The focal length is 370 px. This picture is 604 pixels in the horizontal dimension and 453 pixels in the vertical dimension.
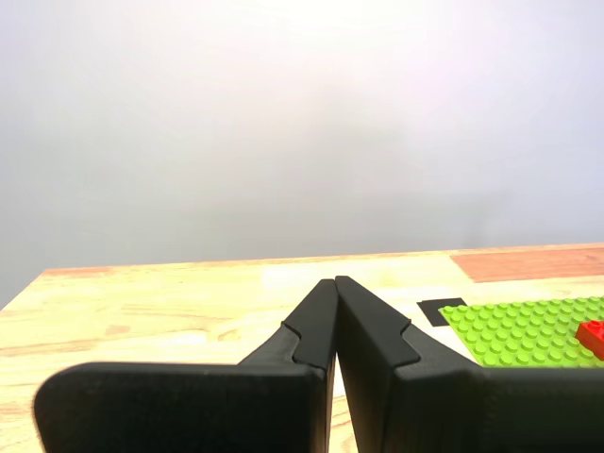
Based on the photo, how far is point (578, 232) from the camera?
1.179 metres

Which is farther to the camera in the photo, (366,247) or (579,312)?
(366,247)

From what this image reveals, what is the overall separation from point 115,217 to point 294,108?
0.559 m

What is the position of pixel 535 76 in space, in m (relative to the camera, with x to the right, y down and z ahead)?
(0.634, -0.399, 0.985)

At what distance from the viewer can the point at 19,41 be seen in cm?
82.0

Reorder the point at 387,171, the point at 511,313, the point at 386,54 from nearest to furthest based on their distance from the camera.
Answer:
the point at 511,313, the point at 386,54, the point at 387,171

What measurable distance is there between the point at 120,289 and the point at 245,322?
171 millimetres

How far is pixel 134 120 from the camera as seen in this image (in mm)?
909

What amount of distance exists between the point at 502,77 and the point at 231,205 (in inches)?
31.53

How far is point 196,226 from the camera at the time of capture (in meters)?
1.029

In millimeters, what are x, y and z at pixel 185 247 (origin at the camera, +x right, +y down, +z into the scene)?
(-321, 63, 1047)

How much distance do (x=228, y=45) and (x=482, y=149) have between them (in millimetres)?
739

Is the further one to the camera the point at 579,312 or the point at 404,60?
the point at 404,60

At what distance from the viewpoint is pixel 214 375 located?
1.35 inches

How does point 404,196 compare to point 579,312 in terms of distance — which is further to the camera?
point 404,196

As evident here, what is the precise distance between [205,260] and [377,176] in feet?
1.784

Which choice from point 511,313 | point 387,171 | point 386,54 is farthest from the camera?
point 387,171

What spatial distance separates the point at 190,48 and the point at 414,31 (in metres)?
0.547

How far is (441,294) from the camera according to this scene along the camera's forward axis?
1.428 feet

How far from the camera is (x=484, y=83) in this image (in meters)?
0.977

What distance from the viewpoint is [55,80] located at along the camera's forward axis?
0.856 m

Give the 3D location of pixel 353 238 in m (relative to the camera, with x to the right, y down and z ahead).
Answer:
(0.161, 0.038, 1.103)

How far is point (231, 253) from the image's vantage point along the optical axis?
42.13 inches
